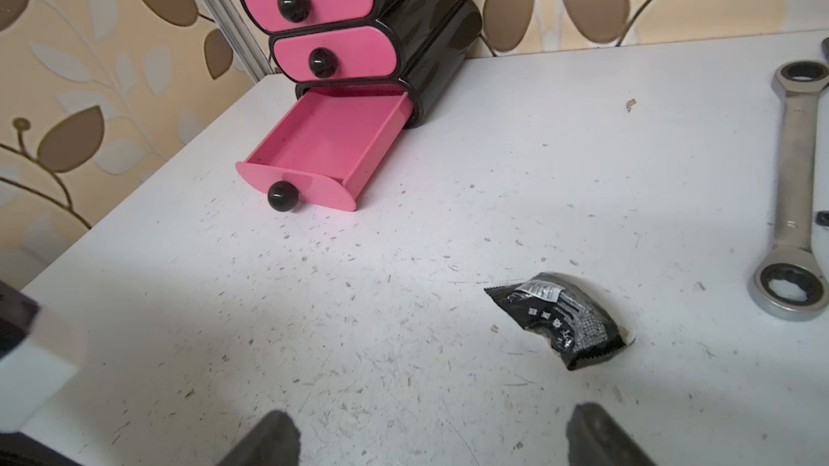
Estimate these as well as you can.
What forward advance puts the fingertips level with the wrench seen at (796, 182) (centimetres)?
17.5
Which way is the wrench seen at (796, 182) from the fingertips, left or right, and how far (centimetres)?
right 24.8
